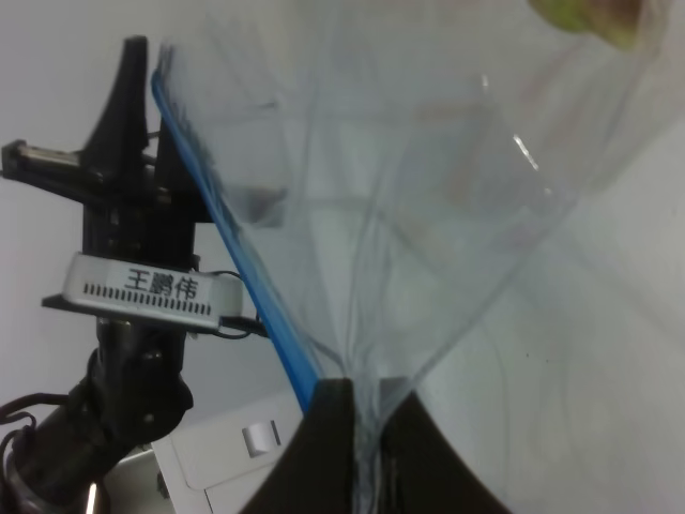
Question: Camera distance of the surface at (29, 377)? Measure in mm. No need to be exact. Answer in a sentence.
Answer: The camera is separated from the surface at (29, 377) by 749 mm.

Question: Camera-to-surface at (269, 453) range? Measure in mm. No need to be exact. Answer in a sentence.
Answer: The surface at (269, 453) lies at roughly 1297 mm from the camera.

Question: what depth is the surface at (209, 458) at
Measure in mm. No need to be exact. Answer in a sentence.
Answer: The depth of the surface at (209, 458) is 1261 mm.

